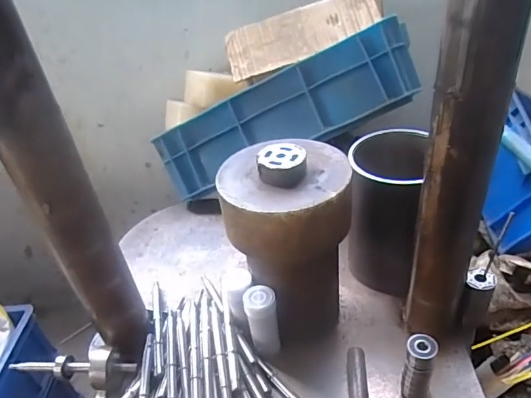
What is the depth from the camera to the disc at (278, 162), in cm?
49.8
